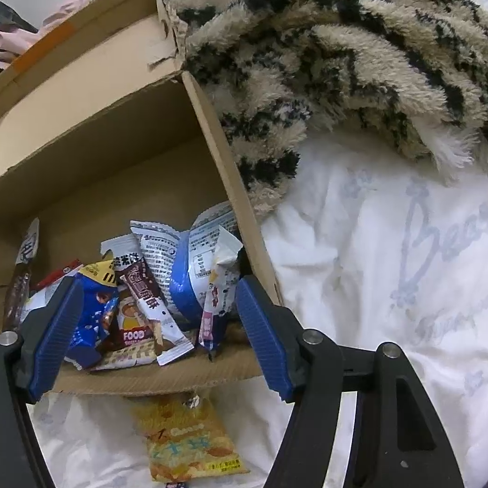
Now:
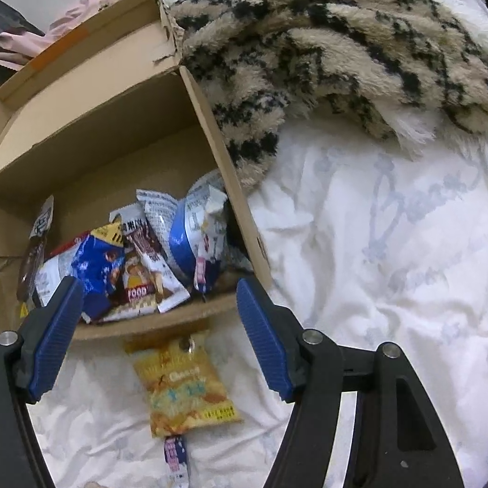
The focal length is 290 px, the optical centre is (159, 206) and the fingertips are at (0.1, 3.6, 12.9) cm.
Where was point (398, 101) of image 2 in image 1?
[439, 119]
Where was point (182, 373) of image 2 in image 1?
[184, 429]
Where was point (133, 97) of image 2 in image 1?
[127, 107]
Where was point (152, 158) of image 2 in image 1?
[150, 177]
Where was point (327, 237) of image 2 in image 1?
[354, 282]
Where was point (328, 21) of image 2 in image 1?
[361, 18]
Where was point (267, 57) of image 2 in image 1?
[286, 58]
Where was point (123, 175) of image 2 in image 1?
[118, 196]
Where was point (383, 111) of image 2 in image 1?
[421, 130]
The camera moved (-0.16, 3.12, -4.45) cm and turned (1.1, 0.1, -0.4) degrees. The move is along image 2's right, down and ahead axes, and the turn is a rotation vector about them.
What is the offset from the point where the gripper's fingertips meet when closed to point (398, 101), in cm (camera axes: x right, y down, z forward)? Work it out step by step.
Same point in image 1: (439, 119)
Lens distortion: too large to triangulate
Depth by eye ≈ 17.1 cm
Right of the camera ≈ 20.3 cm
Down from the camera ≈ -9.0 cm
From the fingertips = (right, down, depth) - fingertips = (20.3, -9.0, 17.1) - (0.1, 3.6, 12.9) = (20.2, -12.6, 4.2) cm
Between the fingers? no
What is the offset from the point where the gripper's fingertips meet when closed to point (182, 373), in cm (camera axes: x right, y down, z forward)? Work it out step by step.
Same point in image 1: (184, 429)
Lens distortion: too large to triangulate
Depth by eye ≈ 21.0 cm
Right of the camera ≈ 1.9 cm
Down from the camera ≈ 13.7 cm
From the fingertips = (right, down, depth) - fingertips = (1.9, 13.7, 21.0) - (0.1, 3.6, 12.9) = (1.8, 10.1, 8.1) cm
Between the fingers? no
